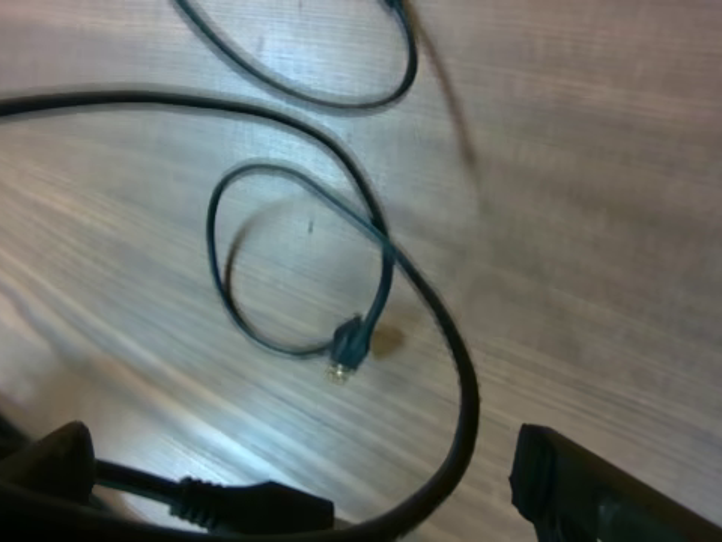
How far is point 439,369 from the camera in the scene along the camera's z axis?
10.47 inches

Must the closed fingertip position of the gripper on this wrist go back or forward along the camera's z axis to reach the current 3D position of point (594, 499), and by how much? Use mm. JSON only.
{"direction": "back", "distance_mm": 19}

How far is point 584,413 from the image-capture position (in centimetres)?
24.0

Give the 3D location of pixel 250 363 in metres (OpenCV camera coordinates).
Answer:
(-0.072, 0.060, 0.313)

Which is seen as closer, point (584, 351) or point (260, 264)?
point (584, 351)

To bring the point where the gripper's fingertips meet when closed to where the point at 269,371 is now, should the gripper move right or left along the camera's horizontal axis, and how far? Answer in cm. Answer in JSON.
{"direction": "left", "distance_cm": 4.9}

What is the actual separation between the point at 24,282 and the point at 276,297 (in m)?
0.266

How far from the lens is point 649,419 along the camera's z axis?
0.757ft

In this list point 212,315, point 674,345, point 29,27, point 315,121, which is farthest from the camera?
point 29,27

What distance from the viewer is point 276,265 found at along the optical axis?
305 mm

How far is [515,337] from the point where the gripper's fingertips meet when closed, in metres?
0.180

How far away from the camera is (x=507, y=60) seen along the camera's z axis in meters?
0.254

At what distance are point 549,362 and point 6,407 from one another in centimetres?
45.8

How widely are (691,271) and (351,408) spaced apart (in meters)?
0.179

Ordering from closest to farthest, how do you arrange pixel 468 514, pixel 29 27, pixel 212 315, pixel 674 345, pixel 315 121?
pixel 674 345 < pixel 468 514 < pixel 315 121 < pixel 212 315 < pixel 29 27

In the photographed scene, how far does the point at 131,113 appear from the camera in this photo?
1.169 ft

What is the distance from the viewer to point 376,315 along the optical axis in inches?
11.02

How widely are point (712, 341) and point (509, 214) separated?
0.100 m

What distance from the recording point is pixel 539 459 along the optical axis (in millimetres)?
91

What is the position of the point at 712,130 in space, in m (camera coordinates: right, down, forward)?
(0.149, -0.060, 0.222)

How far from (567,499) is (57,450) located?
0.275 ft

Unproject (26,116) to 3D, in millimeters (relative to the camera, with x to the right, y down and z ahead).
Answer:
(-301, -139, 407)

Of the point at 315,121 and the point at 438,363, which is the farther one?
the point at 315,121

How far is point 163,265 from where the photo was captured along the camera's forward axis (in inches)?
13.48

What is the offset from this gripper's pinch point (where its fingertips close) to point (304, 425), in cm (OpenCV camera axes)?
(-2.5, 6.0, 20.3)

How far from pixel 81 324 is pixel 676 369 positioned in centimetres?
39.5

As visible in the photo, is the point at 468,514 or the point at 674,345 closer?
the point at 674,345
